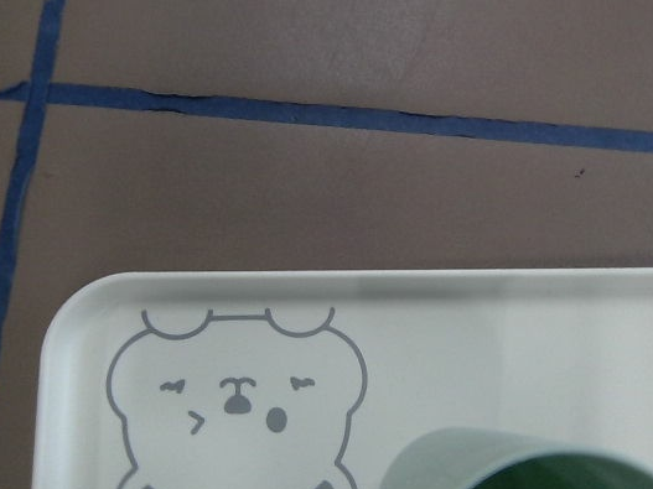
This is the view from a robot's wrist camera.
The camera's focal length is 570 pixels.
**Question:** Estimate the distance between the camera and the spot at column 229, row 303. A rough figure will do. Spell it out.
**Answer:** Two hundred thirty-five millimetres.

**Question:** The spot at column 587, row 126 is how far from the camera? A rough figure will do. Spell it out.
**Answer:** Two hundred fifty-eight millimetres.

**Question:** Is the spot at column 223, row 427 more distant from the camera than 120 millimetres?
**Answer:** Yes.

